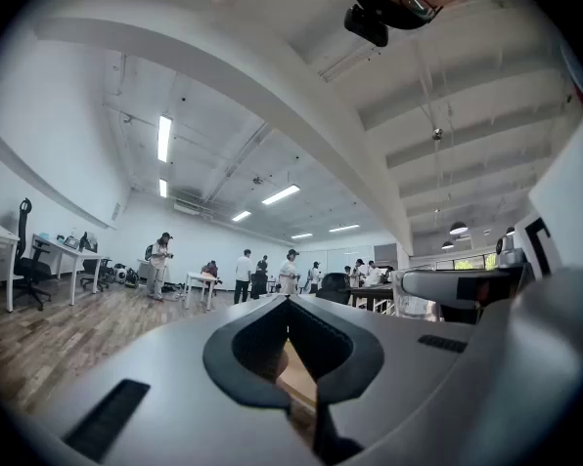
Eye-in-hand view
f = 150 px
The camera depth at the surface at (399, 251) is 480 centimetres.
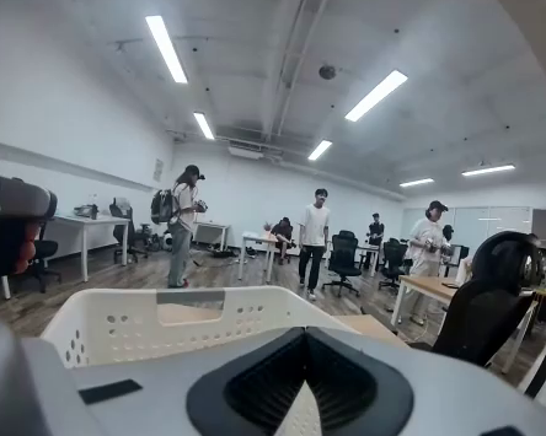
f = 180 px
The camera depth at the surface at (220, 139) is 495 centimetres.
